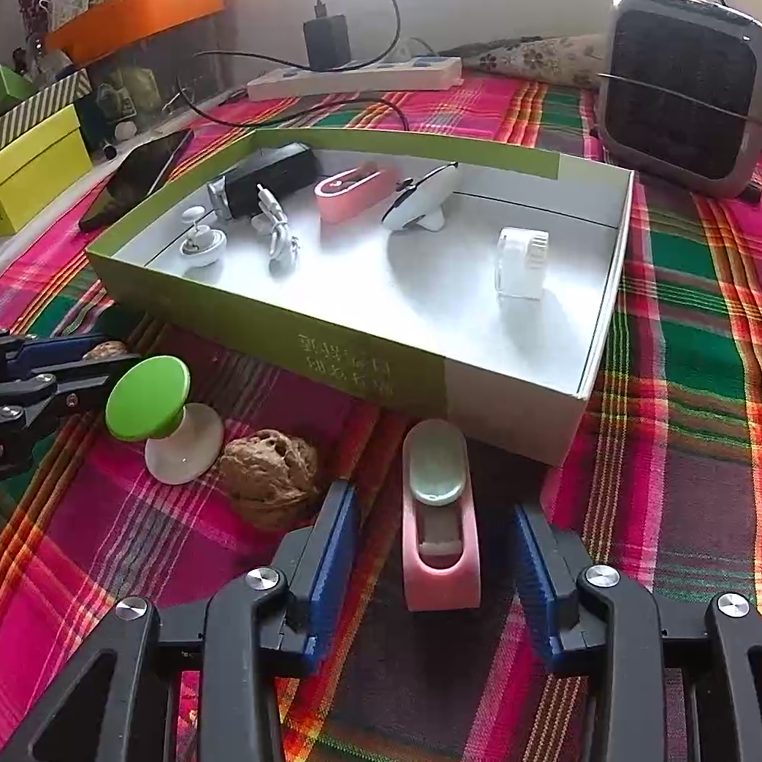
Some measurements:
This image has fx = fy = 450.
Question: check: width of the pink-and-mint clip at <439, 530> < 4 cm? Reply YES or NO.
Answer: YES

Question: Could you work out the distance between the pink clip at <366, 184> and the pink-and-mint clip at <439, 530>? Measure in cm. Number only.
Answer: 18.7

